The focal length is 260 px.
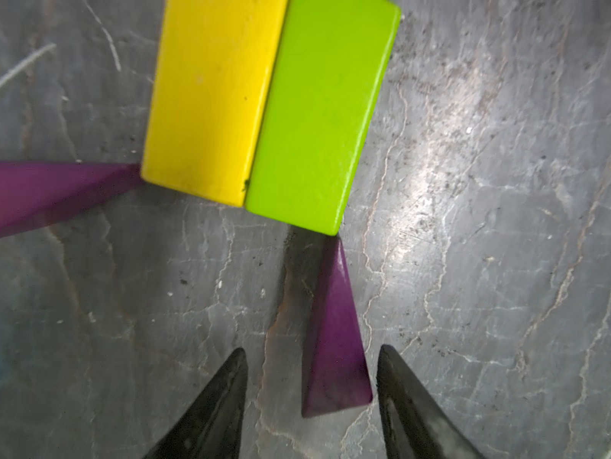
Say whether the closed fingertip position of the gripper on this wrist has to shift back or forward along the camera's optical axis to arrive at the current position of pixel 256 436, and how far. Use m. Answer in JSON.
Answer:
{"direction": "forward", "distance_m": 0.034}

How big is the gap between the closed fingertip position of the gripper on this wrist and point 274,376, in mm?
36

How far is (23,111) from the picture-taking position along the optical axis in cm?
9.7

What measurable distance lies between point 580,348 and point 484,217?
3.18 inches

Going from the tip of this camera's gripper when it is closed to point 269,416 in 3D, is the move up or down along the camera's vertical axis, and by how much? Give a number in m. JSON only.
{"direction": "down", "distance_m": 0.038}

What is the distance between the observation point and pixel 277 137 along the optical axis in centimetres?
7.0

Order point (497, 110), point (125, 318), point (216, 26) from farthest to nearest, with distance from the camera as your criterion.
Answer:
point (125, 318), point (497, 110), point (216, 26)

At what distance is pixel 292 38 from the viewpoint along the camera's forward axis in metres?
0.065

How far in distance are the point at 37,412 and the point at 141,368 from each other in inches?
2.21

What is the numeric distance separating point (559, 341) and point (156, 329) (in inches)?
7.28

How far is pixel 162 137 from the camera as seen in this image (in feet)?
0.232

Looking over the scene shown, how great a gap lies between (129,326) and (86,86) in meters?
0.092

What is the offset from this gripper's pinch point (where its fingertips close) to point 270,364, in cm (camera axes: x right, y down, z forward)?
(-1.9, 1.2, 2.4)

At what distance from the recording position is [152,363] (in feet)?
0.399

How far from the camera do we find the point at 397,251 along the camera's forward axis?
0.108m

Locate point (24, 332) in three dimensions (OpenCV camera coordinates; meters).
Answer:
(-0.124, 0.042, 0.118)

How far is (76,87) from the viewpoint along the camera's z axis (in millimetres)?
95

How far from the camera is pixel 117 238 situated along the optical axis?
0.108 meters

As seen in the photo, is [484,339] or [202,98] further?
[484,339]

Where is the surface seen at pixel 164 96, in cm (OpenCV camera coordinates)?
(-3.7, -3.3, 6.8)

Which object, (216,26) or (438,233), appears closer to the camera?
(216,26)

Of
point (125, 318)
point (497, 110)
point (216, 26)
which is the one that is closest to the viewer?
point (216, 26)

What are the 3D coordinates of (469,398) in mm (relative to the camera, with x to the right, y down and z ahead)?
(80, 77, 126)

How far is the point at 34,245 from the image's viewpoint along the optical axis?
0.358ft

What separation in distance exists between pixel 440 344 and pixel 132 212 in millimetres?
145

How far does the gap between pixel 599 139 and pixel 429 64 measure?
75mm
